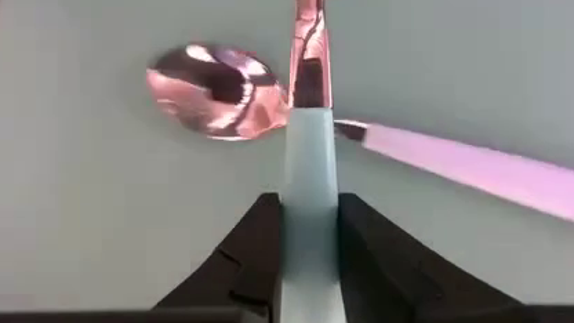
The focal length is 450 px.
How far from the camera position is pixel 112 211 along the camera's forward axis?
0.154 m

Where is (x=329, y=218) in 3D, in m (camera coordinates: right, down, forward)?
(0.009, 0.012, 0.096)

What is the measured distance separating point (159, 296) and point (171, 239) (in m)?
0.020

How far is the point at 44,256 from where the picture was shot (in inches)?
6.13

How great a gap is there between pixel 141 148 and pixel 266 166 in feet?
0.143

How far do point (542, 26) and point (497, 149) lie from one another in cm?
4.2

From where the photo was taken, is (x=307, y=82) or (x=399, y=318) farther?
(x=307, y=82)

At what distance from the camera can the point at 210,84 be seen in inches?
5.73

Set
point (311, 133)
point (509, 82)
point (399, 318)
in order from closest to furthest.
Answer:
point (399, 318)
point (311, 133)
point (509, 82)

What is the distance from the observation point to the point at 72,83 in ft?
0.502

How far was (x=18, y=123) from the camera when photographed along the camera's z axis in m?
0.155

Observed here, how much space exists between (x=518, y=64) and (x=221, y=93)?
9.6cm

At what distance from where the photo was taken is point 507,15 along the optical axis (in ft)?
0.473

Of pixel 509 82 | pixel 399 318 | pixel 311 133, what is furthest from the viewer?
pixel 509 82

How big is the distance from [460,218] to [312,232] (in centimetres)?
7.4

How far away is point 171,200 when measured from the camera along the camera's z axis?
153 mm

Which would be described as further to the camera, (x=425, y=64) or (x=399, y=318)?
(x=425, y=64)

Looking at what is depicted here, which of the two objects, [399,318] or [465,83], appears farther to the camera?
[465,83]

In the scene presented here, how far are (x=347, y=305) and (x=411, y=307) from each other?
0.108ft

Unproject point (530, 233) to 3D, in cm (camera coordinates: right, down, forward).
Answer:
(7.9, 2.3, 14.8)

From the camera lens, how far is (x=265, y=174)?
15.0cm

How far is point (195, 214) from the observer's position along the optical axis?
0.152m

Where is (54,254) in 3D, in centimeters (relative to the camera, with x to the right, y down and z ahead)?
(-8.1, 3.2, 15.6)
